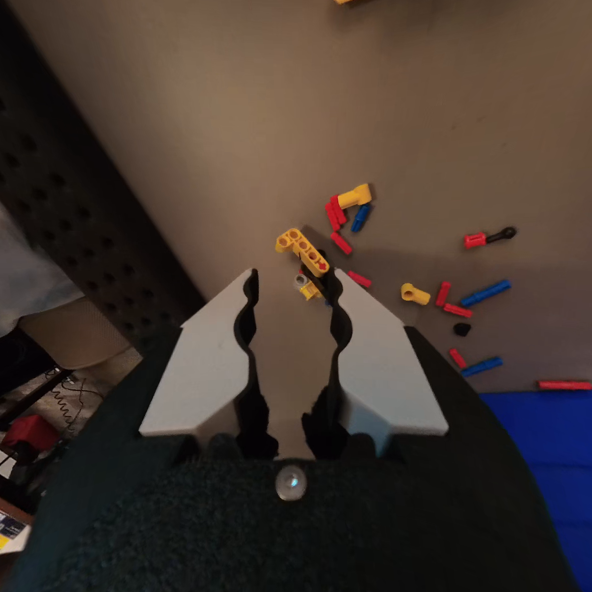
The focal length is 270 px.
The point at (433, 362) is how far from the camera? Say it as you would aloud. -> seventy-nine millimetres
Say the depth of the point at (96, 384). Say it as you would aloud. -> two thousand six millimetres
Tell me the distance from the viewpoint to the point at (201, 378). Say it as you would aloud. -> seventy-four millimetres
